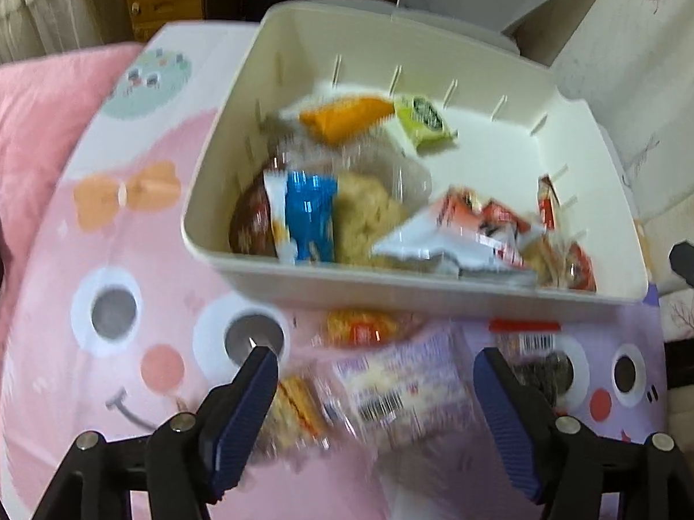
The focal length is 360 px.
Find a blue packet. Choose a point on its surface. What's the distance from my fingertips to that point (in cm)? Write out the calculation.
Where the fingertips would meet: at (371, 356), depth ≈ 13.1 cm
Blue packet: at (311, 194), depth ≈ 19.5 cm
Ahead = object depth - fingertip depth = 19.5 - 13.1 = 6.4 cm
Right of the fingertips ≈ -3.4 cm
Down from the fingertips ≈ -7.4 cm
Straight-line distance = √(ahead² + right² + down²) = √(6.4² + (-3.4)² + (-7.4)²) = 10.4 cm
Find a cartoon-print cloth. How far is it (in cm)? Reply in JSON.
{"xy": [119, 326], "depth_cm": 20.4}
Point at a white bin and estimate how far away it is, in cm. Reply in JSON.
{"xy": [521, 132], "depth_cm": 36.6}
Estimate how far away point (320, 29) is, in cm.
26.8
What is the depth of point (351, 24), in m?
0.264
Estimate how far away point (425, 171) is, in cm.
22.6
